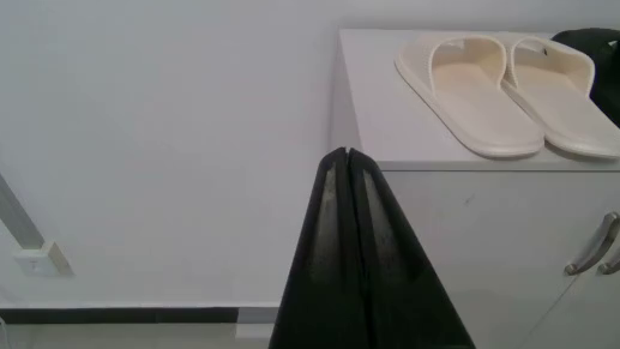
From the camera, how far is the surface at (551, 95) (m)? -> Roughly 0.400 metres.
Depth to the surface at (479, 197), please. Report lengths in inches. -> Maybe 14.4 inches.
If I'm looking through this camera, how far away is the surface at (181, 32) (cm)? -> That's 57.4 centimetres.
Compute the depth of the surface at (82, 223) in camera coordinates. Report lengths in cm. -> I'd estimate 80.4 centimetres.
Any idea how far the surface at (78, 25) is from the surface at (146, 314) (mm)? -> Looks like 748 millimetres.
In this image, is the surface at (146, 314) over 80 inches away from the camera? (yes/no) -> no
